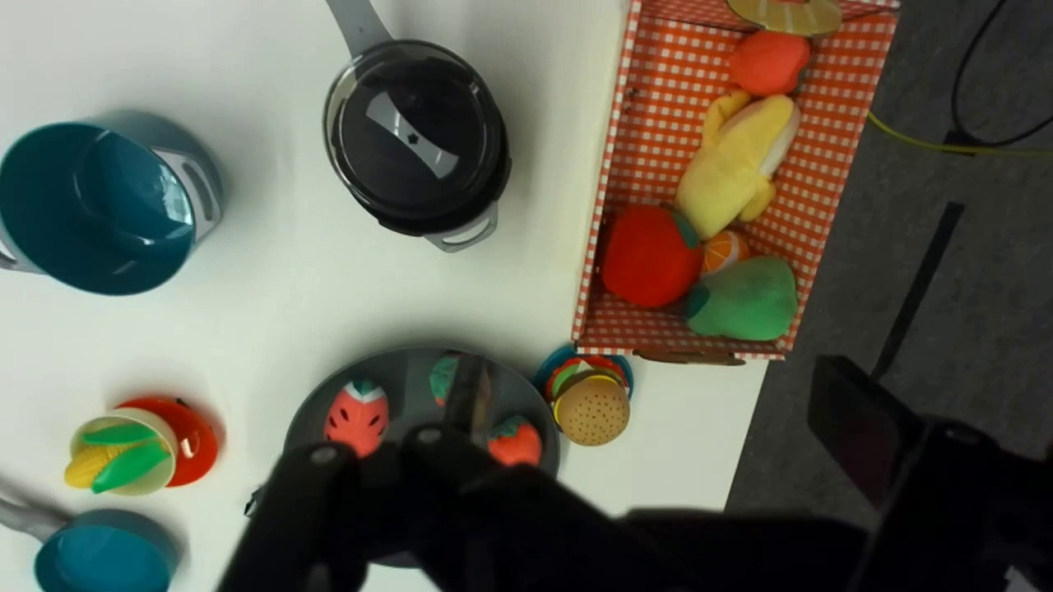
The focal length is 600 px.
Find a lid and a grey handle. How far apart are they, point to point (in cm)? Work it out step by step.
Lid: pixel (415, 130), depth ≈ 37.3 cm
Grey handle: pixel (364, 30), depth ≈ 37.0 cm
Gap in the image plane ≈ 6.8 cm
Depth gap = 37.3 − 37.0 = 0.3 cm
Straight-line distance = √(gap in the image plane² + depth gap²) = √(6.8² + 0.3²) = 6.8 cm
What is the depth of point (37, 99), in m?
0.423
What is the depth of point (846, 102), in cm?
42.0
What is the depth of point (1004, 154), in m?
1.431
